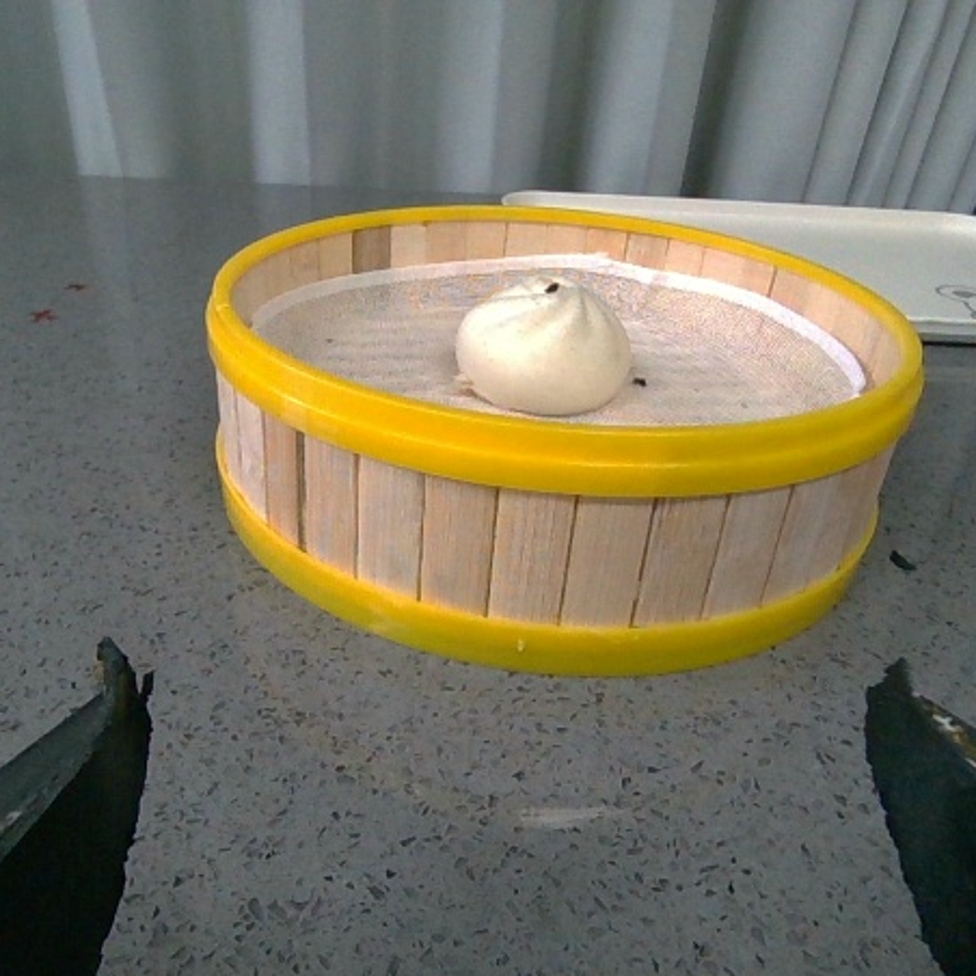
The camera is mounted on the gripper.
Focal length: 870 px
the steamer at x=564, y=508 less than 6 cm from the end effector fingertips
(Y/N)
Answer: N.
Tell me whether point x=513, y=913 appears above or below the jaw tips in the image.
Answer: Below.
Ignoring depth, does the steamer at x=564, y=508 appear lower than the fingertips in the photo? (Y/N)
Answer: N.
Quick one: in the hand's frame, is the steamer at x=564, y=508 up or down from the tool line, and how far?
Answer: 2.2 cm down.
